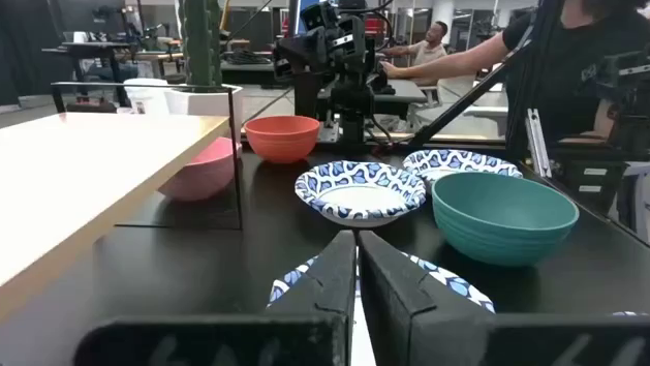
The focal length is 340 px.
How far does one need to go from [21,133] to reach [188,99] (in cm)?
31.2

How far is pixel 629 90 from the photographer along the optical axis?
2.270ft

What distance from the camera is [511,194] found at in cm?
43.2

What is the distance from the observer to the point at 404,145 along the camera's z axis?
2.499ft

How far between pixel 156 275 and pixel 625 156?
0.947 metres

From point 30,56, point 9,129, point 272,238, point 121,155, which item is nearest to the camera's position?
point 121,155

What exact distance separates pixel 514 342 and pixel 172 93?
684 mm

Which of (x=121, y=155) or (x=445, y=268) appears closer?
(x=121, y=155)

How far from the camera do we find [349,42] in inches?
21.12

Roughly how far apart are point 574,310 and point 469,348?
371 mm

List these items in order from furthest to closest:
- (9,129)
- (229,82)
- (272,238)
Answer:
(229,82) > (272,238) > (9,129)

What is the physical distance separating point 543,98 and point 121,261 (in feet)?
2.828

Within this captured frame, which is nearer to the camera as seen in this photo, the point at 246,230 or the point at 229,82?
the point at 246,230

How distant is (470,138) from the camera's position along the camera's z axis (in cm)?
81.7

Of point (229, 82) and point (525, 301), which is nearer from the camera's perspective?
point (525, 301)

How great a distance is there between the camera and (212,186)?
511 mm

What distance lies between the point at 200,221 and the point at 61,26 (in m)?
5.034

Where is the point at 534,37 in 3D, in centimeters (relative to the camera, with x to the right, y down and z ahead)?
(41.0, -28.4, 65.0)

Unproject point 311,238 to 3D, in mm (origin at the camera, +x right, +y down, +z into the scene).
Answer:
(-17, 71, 429)

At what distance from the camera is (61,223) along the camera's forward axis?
6.80 inches

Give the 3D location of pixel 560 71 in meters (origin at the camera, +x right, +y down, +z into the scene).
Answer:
(0.521, -0.246, 0.734)

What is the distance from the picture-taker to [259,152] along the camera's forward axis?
658mm

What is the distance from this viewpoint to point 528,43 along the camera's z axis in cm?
65.8
